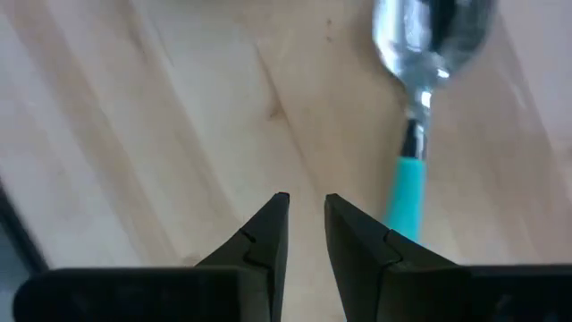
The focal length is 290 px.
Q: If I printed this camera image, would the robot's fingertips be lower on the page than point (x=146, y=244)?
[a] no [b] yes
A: a
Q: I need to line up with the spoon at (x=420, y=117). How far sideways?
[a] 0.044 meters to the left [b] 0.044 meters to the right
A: b
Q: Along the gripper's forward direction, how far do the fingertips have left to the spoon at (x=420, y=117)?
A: 0.019 meters
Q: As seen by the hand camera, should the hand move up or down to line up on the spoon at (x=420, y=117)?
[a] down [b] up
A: b
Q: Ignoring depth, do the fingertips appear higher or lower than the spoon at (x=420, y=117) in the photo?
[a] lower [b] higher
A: a
